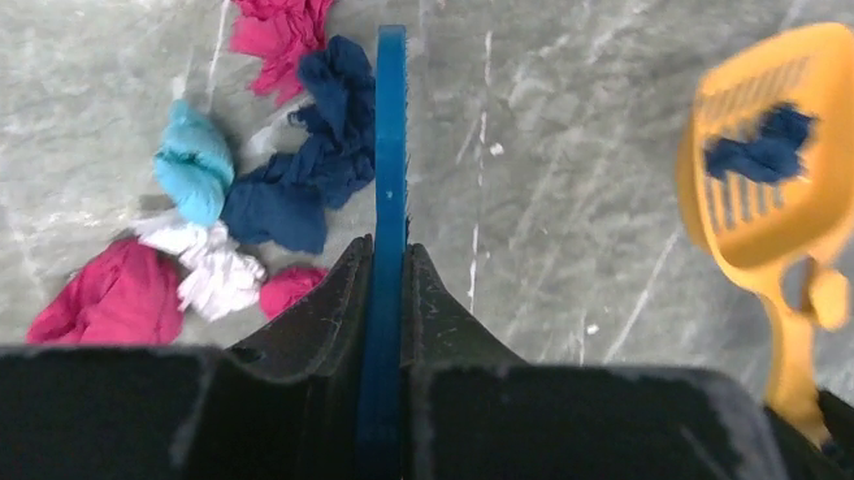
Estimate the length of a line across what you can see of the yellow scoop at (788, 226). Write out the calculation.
Actual size ~ 8.5 cm
Endpoints: (680, 209), (849, 237)
Apparent size = sqrt((849 - 680)**2 + (237 - 209)**2) = 171 px
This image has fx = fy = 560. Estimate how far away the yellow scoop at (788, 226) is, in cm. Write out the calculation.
Distance = focal length * actual size / apparent size = 560 * 8.5 / 171 = 27.8 cm
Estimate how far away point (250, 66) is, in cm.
25.4
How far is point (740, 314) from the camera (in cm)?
39.1
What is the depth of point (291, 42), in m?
0.251
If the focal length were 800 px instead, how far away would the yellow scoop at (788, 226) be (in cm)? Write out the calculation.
Distance = focal length * actual size / apparent size = 800 * 8.5 / 171 = 39.8 cm
